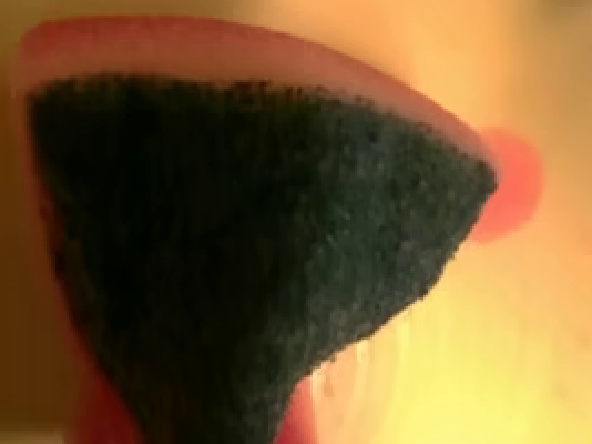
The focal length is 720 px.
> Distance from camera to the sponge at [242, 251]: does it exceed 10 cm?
no
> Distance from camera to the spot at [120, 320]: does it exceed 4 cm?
yes
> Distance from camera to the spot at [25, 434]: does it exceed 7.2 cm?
yes
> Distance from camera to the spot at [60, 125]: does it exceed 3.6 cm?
yes
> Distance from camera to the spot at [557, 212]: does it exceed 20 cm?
no
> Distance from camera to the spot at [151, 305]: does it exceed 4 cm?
yes
